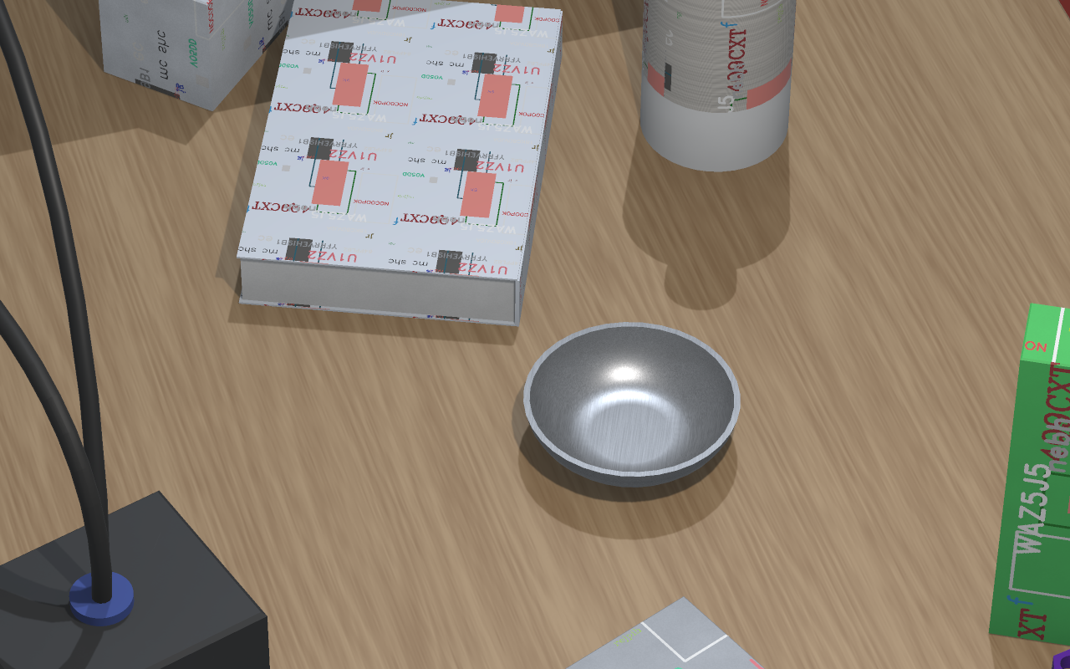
In this image, the depth of the bowl at 631,403 is roughly 221 cm.
From the viewpoint of this photo, the book at 403,160 is 230 cm away.
The range from the camera to the spot at 671,305 is 227 cm.
The spot at 245,234 sits 226 cm from the camera.
The camera's distance to the spot at 480,308 comes out to 225 cm.
